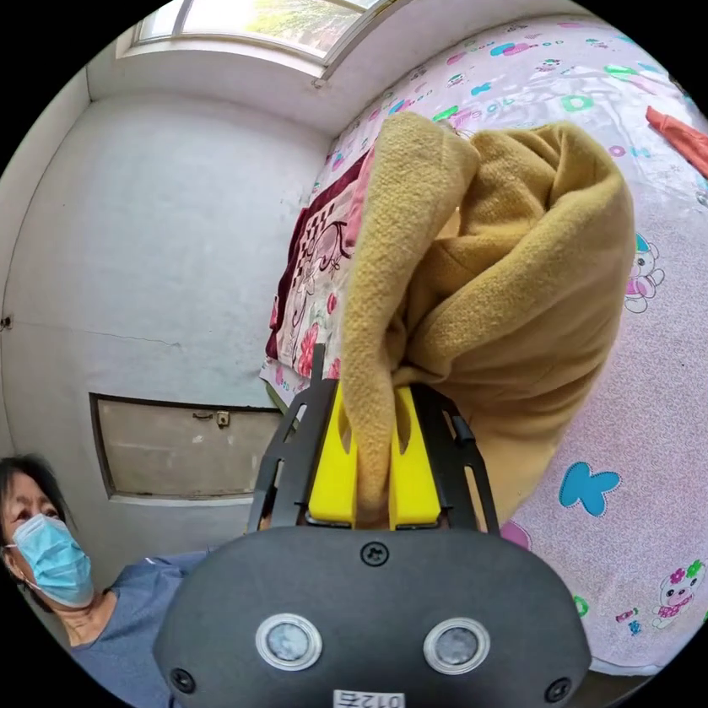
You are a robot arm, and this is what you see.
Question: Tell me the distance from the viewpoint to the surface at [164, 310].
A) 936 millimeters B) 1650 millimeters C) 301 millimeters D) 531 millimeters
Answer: B

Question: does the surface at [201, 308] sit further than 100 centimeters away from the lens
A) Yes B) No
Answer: A

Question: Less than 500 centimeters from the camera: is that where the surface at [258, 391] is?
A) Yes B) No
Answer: A

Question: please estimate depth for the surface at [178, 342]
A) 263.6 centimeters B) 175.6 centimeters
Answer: B

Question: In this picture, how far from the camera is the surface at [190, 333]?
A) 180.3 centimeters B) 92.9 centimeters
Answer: A

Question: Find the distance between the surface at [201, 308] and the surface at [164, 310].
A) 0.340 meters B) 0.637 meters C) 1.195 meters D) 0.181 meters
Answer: A

